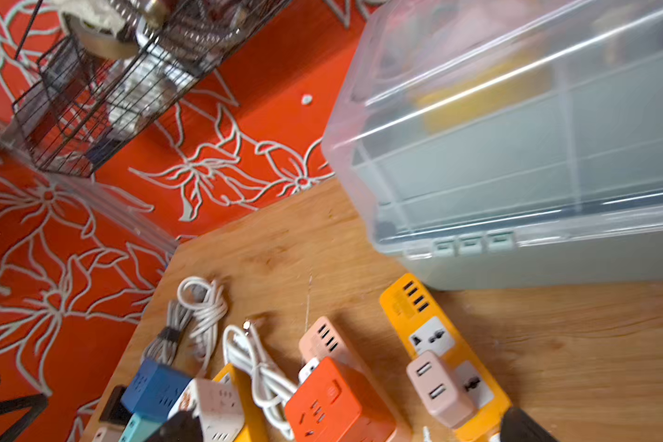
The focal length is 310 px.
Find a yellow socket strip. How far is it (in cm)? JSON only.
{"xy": [427, 330], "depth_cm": 30.2}
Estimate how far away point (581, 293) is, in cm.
27.3
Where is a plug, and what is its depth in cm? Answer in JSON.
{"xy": [445, 398], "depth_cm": 21.7}
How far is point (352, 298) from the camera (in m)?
0.417
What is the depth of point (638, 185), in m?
0.197
